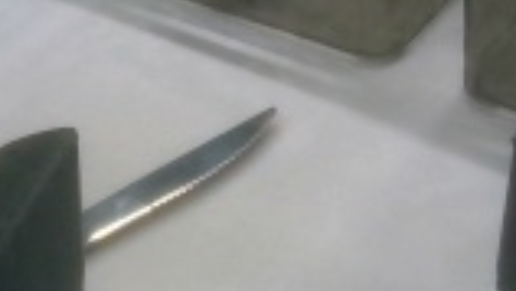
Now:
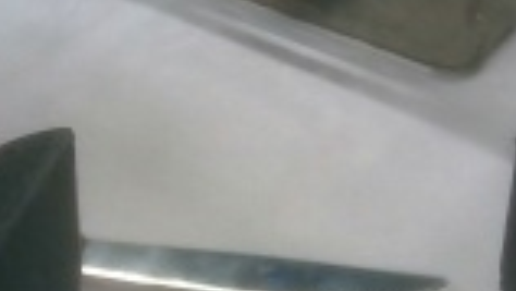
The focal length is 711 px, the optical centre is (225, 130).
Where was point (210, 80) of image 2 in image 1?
[140, 78]
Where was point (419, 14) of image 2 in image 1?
[341, 3]
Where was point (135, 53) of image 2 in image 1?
[65, 55]
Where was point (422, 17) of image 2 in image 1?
[344, 6]
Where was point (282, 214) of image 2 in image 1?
[209, 209]
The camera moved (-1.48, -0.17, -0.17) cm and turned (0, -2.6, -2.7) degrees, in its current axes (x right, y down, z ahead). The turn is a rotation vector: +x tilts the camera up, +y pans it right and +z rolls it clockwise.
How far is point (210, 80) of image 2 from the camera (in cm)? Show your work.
Match in image 1: (140, 78)
Lens distortion: small
With the camera's turn undone = (140, 78) rotated by (0, 2.6, 2.7) degrees = (175, 75)
Parallax in x = 175 - 210 = -35 px
Pixels from centre = 175 - 225 = -50 px
Depth = (focal length * move right - pixels from centre * move ahead) / parallax = (711 * (-1.48) - (-50) * (-0.17)) / (-35) = (-1052.28 - 8.5) / (-35) = -1060.78 / (-35) = 30.3 cm
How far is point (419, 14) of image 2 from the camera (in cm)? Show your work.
Match in image 1: (341, 3)
Lens distortion: small
With the camera's turn undone = (341, 3) rotated by (0, 2.6, 2.7) degrees = (380, 8)
Parallax in x = 380 - 419 = -39 px
Pixels from centre = 380 - 225 = 155 px
Depth = (focal length * move right - pixels from centre * move ahead) / parallax = (711 * (-1.48) - 155 * (-0.17)) / (-39) = (-1052.28 - (-26.35)) / (-39) = -1025.93 / (-39) = 26.3 cm
